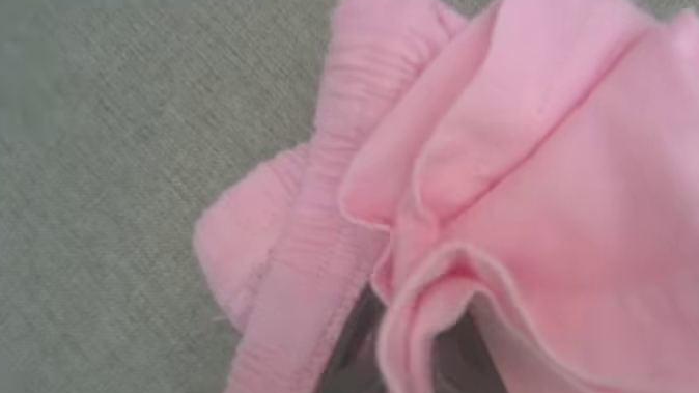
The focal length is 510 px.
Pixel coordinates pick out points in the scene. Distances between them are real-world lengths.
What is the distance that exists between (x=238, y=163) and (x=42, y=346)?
6.8 cm

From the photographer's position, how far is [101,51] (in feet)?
0.45

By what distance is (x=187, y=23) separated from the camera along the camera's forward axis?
0.445 feet

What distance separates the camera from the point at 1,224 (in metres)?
0.14

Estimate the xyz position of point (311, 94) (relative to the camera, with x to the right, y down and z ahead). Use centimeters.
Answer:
(-0.9, -2.4, 12.7)

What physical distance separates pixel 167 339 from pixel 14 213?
0.170 feet

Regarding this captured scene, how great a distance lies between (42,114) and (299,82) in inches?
2.62

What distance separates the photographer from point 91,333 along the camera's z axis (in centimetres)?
12.8

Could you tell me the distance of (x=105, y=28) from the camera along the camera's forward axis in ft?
0.45

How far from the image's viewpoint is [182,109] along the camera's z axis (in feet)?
0.43

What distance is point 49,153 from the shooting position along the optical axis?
0.446 feet

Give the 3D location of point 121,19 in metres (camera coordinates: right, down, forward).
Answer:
(-0.057, -0.044, 0.138)

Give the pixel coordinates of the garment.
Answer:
(608,218)

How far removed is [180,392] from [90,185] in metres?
0.06

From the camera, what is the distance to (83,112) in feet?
0.45
